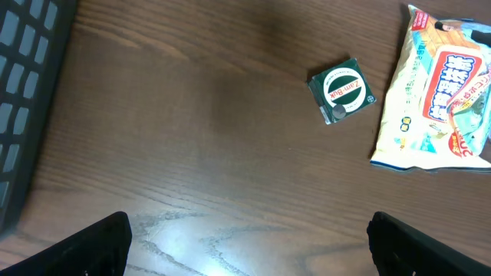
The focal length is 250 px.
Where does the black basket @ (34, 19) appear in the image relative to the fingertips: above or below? above
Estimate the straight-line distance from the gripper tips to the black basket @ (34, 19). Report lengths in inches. 10.8 inches
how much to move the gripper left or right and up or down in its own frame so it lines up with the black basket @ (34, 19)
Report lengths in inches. left: 7.7 inches and up: 2.8 inches
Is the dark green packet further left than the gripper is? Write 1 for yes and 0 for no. 0
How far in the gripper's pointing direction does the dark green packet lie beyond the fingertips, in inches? 9.0 inches
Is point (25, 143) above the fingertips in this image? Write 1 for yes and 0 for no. 1
